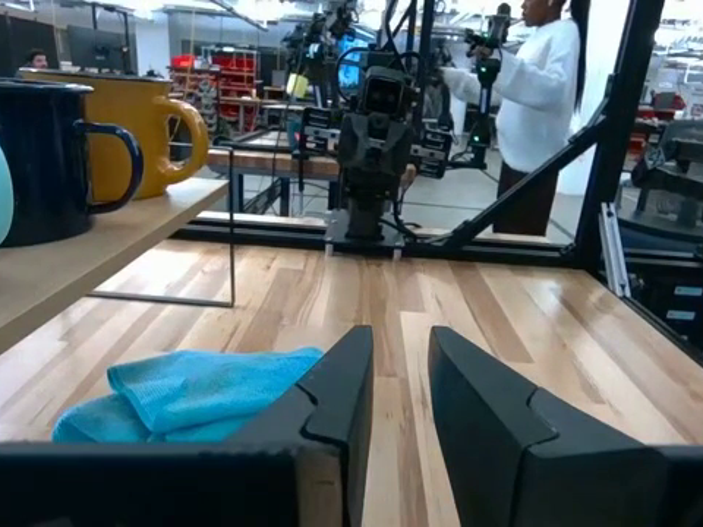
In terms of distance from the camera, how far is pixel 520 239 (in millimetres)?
846

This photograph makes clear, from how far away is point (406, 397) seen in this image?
0.412m

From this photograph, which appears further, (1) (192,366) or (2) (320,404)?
(1) (192,366)

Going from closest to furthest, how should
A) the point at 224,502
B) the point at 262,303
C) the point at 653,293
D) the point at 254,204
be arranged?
the point at 224,502 → the point at 262,303 → the point at 653,293 → the point at 254,204

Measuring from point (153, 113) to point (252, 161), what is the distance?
1395 mm

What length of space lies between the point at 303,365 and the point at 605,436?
0.313 meters

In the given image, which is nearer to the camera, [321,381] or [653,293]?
[321,381]

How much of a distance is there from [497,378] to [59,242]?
0.955 ft

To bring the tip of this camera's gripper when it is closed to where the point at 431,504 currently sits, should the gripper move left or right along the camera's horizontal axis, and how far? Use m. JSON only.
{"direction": "right", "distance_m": 0.039}

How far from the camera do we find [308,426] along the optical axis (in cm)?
6.3

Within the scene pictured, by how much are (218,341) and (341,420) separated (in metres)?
0.440

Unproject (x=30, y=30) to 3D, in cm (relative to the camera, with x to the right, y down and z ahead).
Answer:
(-329.8, -239.8, 493.6)

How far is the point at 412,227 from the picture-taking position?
84.2 centimetres

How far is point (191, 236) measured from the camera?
30.35 inches

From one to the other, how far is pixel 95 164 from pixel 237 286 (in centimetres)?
28.1

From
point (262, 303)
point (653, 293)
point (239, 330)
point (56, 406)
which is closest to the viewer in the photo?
point (56, 406)

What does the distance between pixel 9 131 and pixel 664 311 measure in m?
0.901

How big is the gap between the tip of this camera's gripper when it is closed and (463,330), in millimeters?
451

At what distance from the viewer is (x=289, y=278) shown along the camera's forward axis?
0.648 meters

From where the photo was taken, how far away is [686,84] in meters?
4.126

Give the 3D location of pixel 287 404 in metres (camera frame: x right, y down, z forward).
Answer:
(-0.009, 0.021, 0.070)

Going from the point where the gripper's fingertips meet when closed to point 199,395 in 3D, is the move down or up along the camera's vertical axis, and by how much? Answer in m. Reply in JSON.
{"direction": "down", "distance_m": 0.069}

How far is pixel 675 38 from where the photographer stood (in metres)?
4.032

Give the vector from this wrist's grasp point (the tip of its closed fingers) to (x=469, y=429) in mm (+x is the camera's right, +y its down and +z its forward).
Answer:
(6, 7, -32)

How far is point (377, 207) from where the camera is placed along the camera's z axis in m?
0.758

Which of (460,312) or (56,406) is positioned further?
(460,312)

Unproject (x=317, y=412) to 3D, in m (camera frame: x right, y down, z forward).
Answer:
(-0.005, 0.021, 0.067)
